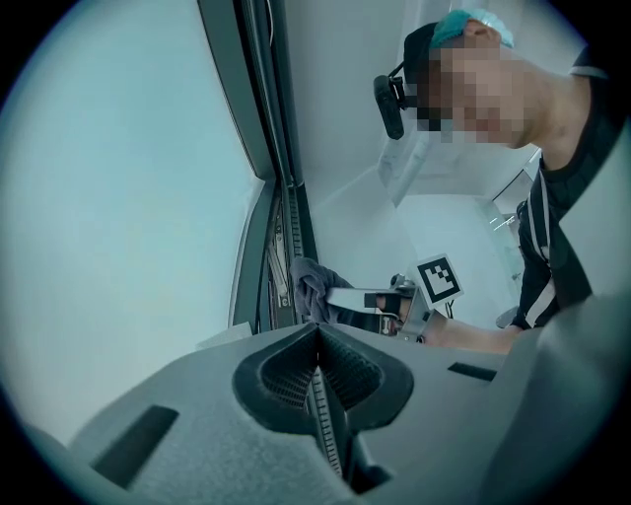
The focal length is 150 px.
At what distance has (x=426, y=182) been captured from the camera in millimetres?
1951

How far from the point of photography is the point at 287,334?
86 millimetres

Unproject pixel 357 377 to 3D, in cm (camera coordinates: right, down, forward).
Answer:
(2.2, 6.8, 6.4)

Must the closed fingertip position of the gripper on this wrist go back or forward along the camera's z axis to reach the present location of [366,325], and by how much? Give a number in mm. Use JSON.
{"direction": "forward", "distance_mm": 94}

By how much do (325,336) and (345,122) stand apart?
494mm

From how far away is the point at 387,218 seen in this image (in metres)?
0.380

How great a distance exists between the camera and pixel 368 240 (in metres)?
0.357

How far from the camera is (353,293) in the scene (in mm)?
195

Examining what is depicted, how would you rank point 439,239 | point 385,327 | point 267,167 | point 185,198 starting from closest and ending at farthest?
1. point 185,198
2. point 385,327
3. point 267,167
4. point 439,239

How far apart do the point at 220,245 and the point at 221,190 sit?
0.095m

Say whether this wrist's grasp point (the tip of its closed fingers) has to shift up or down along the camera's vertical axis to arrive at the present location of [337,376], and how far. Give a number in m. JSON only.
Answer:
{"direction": "down", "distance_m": 0.030}

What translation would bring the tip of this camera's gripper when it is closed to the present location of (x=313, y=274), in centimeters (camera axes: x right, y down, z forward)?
(-1.2, -1.9, 9.8)

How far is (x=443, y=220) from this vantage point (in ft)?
5.318

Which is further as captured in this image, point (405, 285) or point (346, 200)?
point (346, 200)

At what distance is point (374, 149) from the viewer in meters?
0.425

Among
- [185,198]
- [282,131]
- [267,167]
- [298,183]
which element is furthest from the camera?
[298,183]

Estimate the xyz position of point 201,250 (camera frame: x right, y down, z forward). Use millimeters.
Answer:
(-163, -1, 182)

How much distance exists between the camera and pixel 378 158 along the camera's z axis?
454 mm

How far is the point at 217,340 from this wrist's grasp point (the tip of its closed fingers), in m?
0.169

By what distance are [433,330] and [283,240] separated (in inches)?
12.12

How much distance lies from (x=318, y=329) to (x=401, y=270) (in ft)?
0.986

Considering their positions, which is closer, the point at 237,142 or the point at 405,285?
the point at 405,285

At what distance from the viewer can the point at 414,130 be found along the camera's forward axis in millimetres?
544

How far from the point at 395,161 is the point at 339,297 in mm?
863

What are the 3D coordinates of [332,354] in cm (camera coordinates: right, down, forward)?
(1.1, 6.8, 8.5)

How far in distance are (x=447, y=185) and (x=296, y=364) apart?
9.899 ft

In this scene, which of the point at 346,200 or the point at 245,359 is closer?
the point at 245,359
